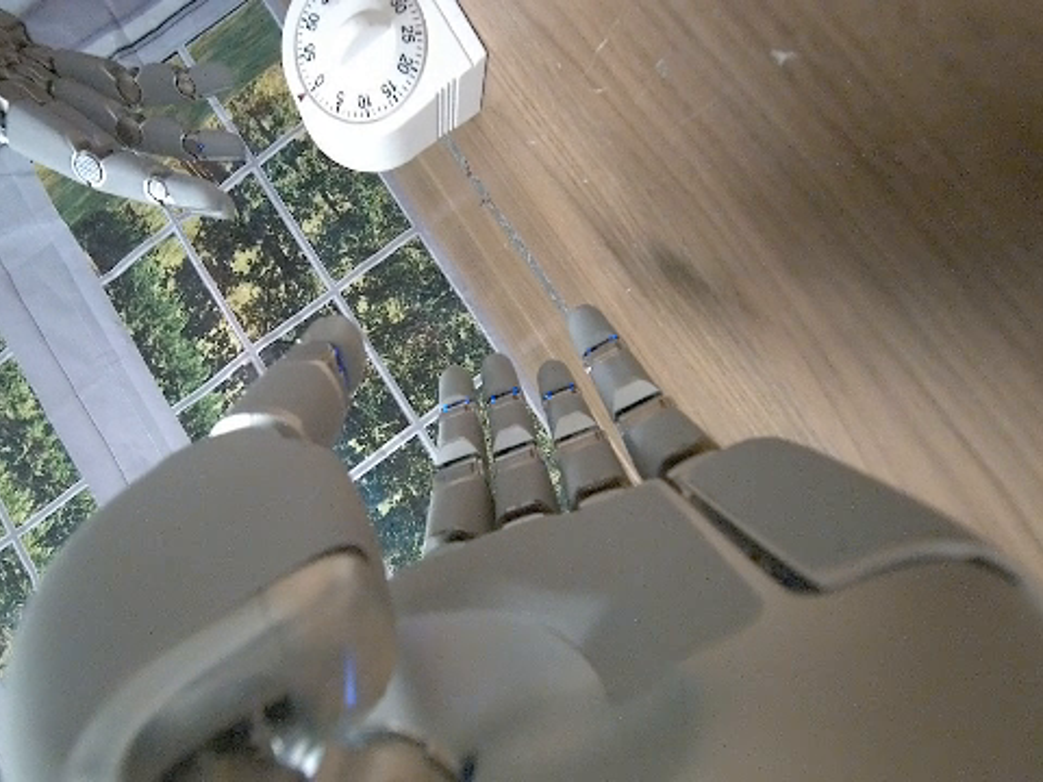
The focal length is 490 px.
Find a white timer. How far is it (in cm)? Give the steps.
Position in the image: (383, 55)
Opposite edges: (290, 85), (481, 85)
Size in pixels = 481 - 290 = 191 px
Real size ≈ 9.6 cm
Distance from the camera = focal length × real size / size in pixels = 490 × 9.6 / 191 = 24.6 cm
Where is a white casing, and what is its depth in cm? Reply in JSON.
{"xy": [379, 144], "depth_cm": 24.8}
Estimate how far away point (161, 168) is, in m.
0.252
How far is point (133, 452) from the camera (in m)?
0.647
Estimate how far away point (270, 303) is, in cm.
64.5
